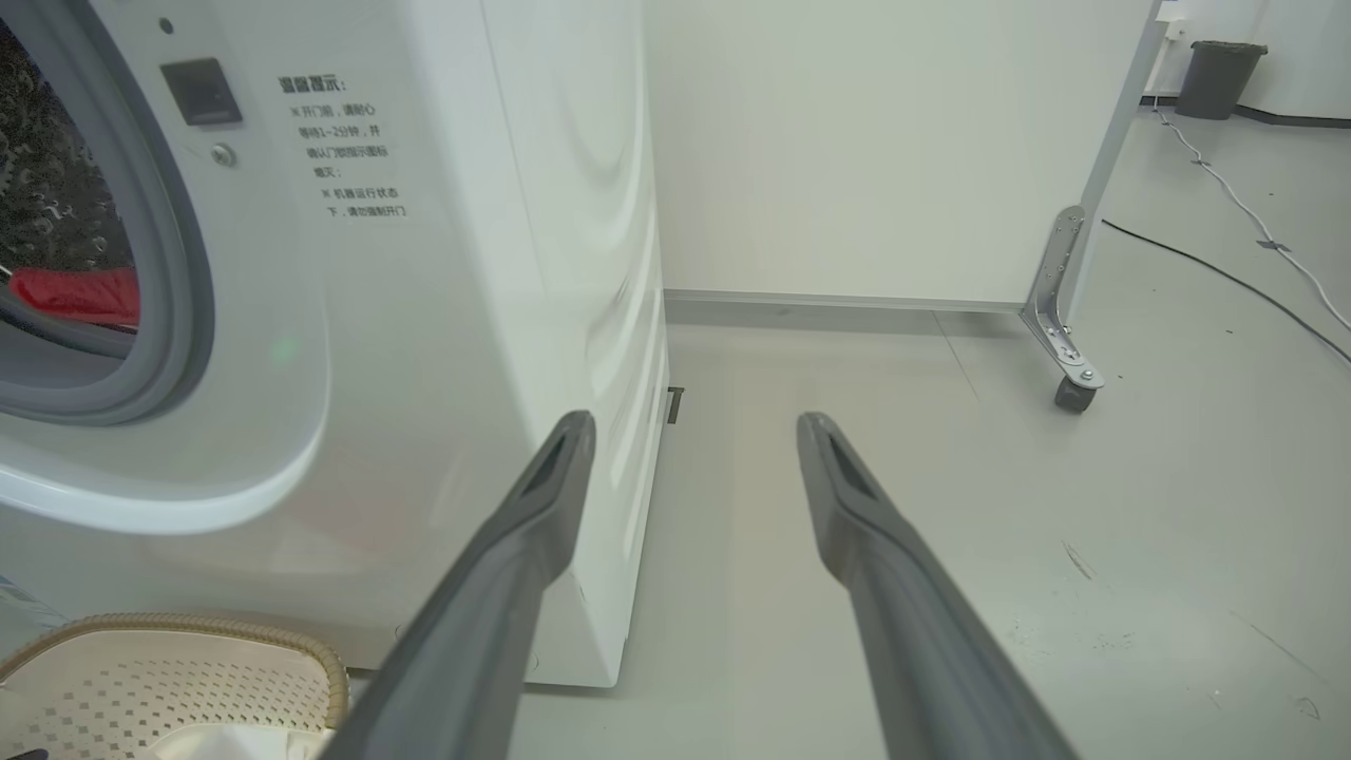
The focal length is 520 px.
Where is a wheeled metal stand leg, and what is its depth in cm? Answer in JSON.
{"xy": [1081, 383], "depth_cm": 64.9}
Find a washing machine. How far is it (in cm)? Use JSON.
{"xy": [367, 156], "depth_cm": 16.2}
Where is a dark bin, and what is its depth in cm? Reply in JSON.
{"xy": [1221, 67], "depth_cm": 191.5}
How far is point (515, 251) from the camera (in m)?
0.210
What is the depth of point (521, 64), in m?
0.212
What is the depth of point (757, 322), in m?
0.888
